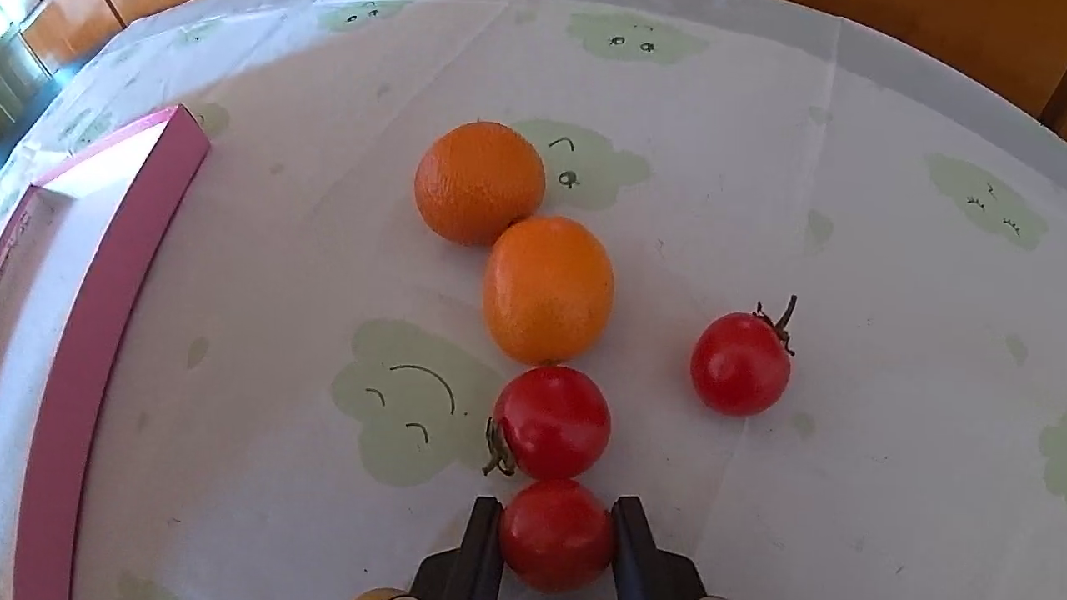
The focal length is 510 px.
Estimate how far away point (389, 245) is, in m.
0.164
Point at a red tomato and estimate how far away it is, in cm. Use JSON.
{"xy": [555, 532], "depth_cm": 10.4}
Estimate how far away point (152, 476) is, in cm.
13.7
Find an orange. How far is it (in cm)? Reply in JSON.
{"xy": [481, 176], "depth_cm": 13.6}
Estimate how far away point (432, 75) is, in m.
0.201
